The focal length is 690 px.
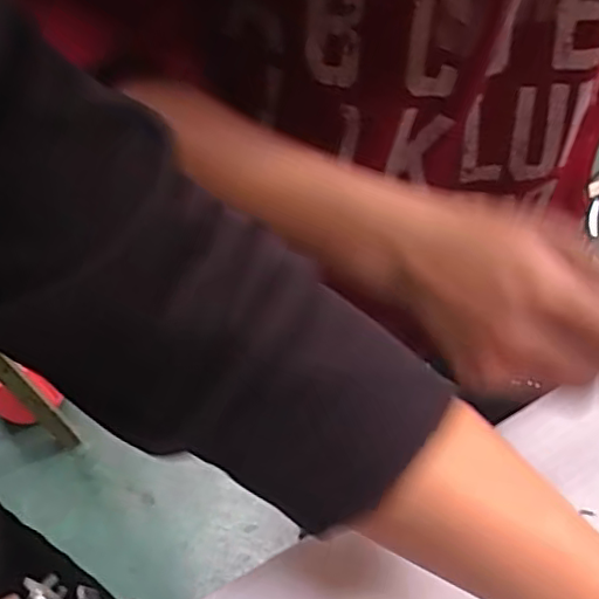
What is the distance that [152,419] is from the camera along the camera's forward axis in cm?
24.1

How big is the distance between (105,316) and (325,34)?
211 mm

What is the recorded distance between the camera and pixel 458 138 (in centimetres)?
36.3

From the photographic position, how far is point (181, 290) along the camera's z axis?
0.212 meters

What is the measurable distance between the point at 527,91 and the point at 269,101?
5.46 inches

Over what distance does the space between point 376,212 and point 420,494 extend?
0.429ft

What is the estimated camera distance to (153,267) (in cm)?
20.6

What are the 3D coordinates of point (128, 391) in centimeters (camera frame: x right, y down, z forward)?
(-5.6, 3.1, 23.2)

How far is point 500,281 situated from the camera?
273mm

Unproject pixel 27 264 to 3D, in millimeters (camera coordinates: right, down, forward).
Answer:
(-70, -8, 189)

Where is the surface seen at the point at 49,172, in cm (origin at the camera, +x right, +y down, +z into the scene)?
(-6.1, -3.1, 18.1)

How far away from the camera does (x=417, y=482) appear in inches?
9.44

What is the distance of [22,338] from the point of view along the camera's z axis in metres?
0.224

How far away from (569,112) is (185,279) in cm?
25.8

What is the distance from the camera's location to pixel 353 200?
1.035 ft

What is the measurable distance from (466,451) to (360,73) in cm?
21.3

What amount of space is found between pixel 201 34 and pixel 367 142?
0.334ft

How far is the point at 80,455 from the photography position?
1.277m
